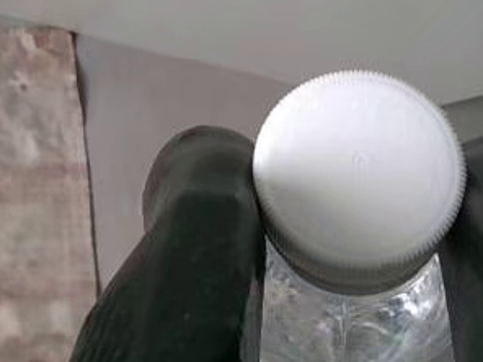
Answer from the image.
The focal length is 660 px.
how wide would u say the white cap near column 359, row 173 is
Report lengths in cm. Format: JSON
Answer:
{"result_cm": 2.9}
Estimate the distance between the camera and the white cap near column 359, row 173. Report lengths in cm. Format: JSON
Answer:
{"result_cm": 8.1}
